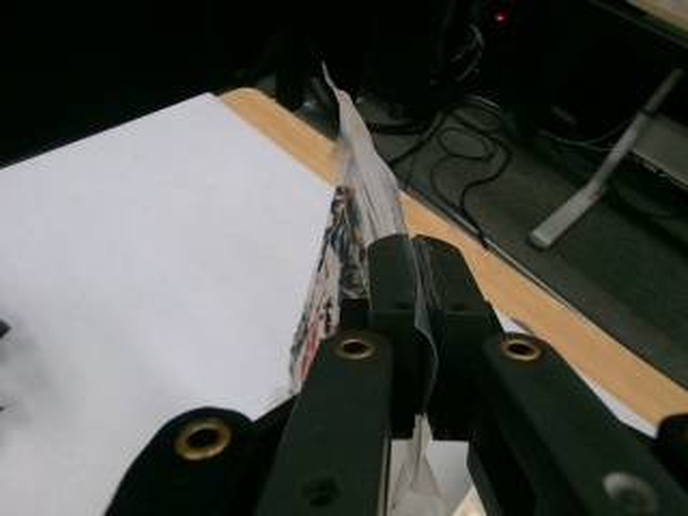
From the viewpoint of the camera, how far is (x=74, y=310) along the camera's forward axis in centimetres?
44.4

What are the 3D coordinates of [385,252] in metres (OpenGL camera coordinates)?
(0.009, 0.001, -0.103)

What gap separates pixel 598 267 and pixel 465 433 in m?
1.586

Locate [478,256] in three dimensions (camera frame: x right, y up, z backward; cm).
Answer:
(16.6, 0.1, -56.7)

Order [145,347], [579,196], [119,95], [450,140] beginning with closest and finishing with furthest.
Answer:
[145,347] → [119,95] → [579,196] → [450,140]

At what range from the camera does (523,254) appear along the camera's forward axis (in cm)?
144.3

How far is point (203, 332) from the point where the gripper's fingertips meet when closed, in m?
0.370

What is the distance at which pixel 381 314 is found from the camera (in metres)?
0.081

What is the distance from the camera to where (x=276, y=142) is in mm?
658

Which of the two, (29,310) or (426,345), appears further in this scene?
(29,310)

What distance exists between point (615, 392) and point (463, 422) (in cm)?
48.6

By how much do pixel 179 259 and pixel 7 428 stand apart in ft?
0.658

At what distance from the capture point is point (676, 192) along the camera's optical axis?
176.8 cm

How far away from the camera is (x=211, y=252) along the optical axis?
0.504 m

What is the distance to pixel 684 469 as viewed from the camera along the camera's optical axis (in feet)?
0.174

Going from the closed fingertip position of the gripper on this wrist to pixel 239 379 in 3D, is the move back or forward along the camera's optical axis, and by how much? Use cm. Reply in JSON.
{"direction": "forward", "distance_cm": 30.9}

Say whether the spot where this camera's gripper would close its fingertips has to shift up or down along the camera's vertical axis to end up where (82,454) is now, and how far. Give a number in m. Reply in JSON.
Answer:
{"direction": "down", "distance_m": 0.144}

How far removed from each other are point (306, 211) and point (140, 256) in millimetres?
186

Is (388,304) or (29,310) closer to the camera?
(388,304)

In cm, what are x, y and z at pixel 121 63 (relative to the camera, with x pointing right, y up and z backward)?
(-53.7, 47.1, -115.2)

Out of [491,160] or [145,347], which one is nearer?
[145,347]

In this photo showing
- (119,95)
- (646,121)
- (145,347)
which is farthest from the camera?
(646,121)

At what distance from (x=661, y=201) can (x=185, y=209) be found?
1.831 meters

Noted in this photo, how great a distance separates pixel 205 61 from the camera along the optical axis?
1378 mm

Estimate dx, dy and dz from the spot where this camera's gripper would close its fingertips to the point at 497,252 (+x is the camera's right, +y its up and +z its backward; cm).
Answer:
(46.7, 2.5, -132.6)

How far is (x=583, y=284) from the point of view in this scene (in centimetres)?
140.2

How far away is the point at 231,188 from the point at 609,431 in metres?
0.549
